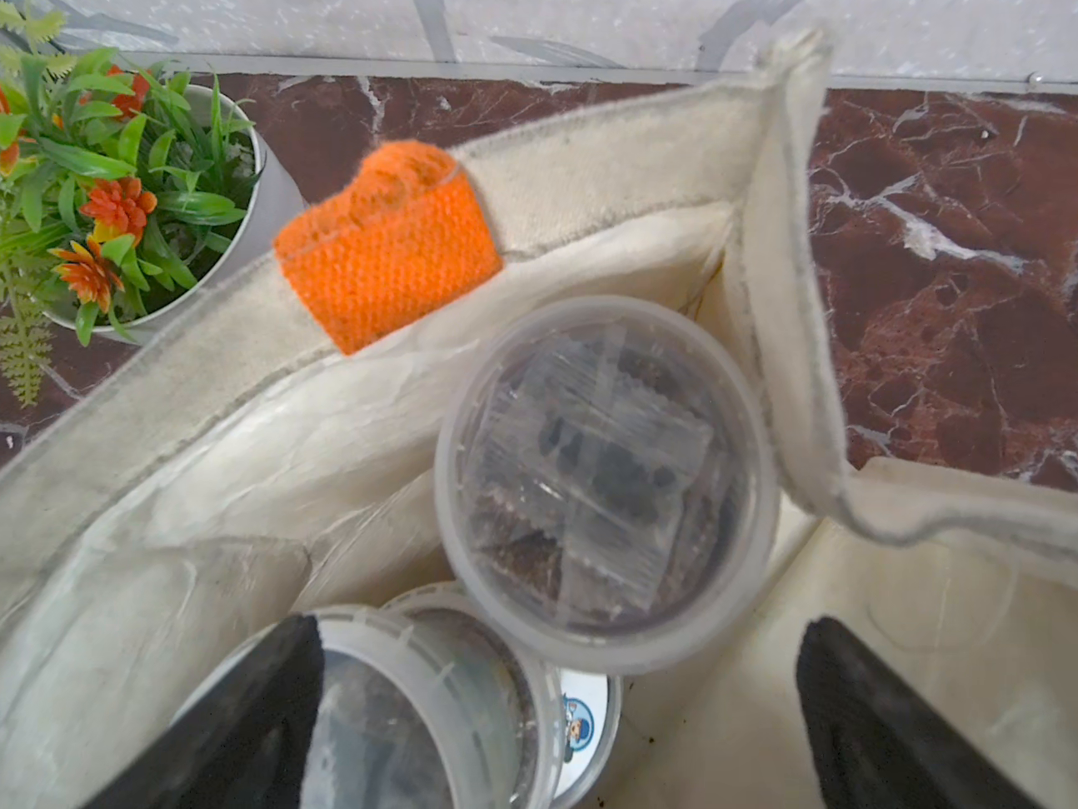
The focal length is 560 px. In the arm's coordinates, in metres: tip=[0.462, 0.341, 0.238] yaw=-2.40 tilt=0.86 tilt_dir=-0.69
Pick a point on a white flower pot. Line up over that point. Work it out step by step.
White flower pot: pixel (275, 204)
Spot straight below the gripper: (564, 636)
Offset right in the picture ≈ -0.164 m
Offset up in the picture ≈ 0.169 m
Picture right, in the arm's axes = (cos(yaw), sin(yaw)) = (cos(-2.40), sin(-2.40)) = (-0.737, -0.675)
Picture up, in the arm's axes = (-sin(yaw), cos(yaw)) = (0.675, -0.737)
Move = offset right · picture right + offset up · picture up = -0.164 · (-0.737, -0.675) + 0.169 · (0.675, -0.737) = (0.235, -0.014) m
Goal = tip + move = (0.462, 0.341) + (0.235, -0.014) = (0.697, 0.327) m
Length of the move = √(0.235² + (-0.014)²) = 0.235 m
Already lined up (within 0.02 m)? 0.235 ≥ 0.02, so no
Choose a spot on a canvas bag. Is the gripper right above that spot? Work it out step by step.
Canvas bag: pixel (225, 496)
Spot straight below the gripper: (564, 636)
Offset right in the picture ≈ -0.089 m
Offset up in the picture ≈ 0.026 m
Picture right, in the arm's axes = (cos(yaw), sin(yaw)) = (cos(-2.40), sin(-2.40)) = (-0.737, -0.675)
Picture up, in the arm's axes = (-sin(yaw), cos(yaw)) = (0.675, -0.737)
Move = offset right · picture right + offset up · picture up = -0.089 · (-0.737, -0.675) + 0.026 · (0.675, -0.737) = (0.083, 0.041) m
Goal = tip + move = (0.462, 0.341) + (0.083, 0.041) = (0.545, 0.382) m
Length of the move = √(0.083² + 0.041²) = 0.093 m
Lined up (within 0.02 m)? 0.093 ≥ 0.02, so no
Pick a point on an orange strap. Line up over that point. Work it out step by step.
Orange strap: pixel (391, 246)
Spot straight below the gripper: (564, 636)
Offset right in the picture ≈ -0.029 m
Offset up in the picture ≈ 0.063 m
Picture right, in the arm's axes = (cos(yaw), sin(yaw)) = (cos(-2.40), sin(-2.40)) = (-0.737, -0.675)
Picture up, in the arm's axes = (-sin(yaw), cos(yaw)) = (0.675, -0.737)
Move = offset right · picture right + offset up · picture up = -0.029 · (-0.737, -0.675) + 0.063 · (0.675, -0.737) = (0.064, -0.027) m
Goal = tip + move = (0.462, 0.341) + (0.064, -0.027) = (0.526, 0.314) m
Length of the move = √(0.064² + (-0.027)²) = 0.069 m
Already lined up (within 0.02 m)? 0.069 ≥ 0.02, so no
